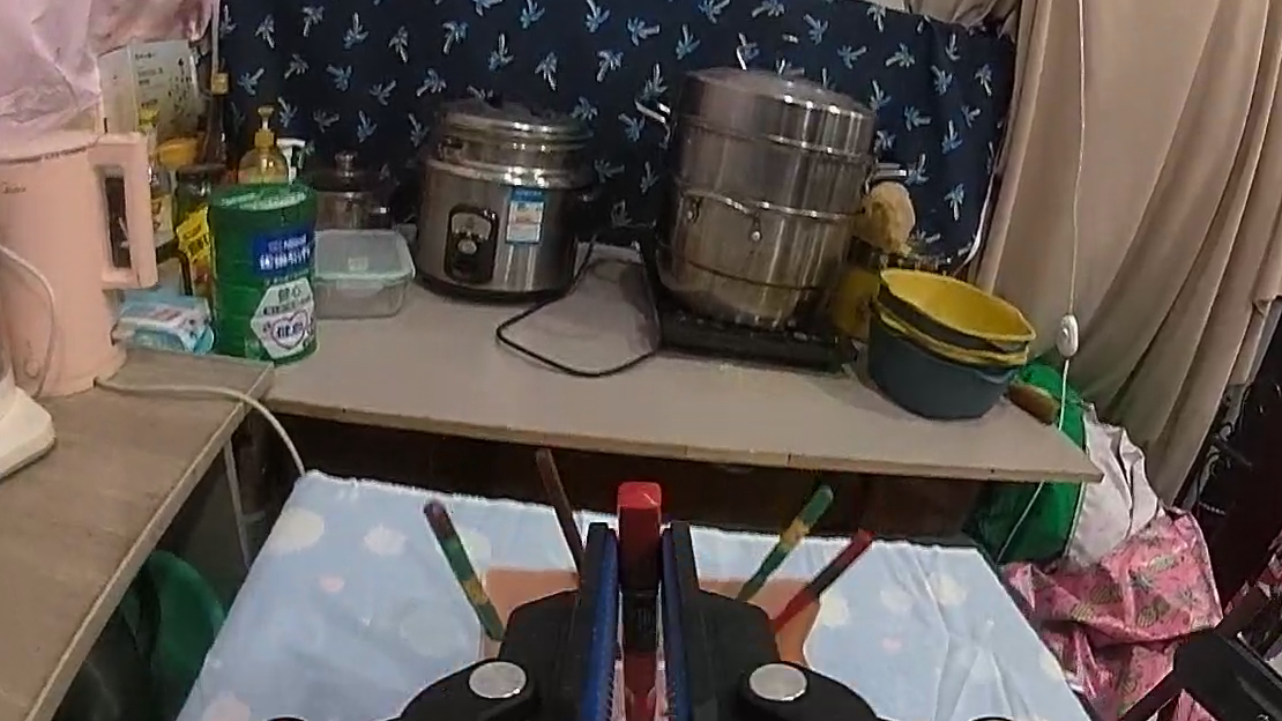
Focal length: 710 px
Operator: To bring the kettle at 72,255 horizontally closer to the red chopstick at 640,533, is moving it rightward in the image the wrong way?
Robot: no
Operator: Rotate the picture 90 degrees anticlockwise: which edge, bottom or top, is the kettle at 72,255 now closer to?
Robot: bottom
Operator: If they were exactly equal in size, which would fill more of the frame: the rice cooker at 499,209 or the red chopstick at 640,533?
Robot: the red chopstick
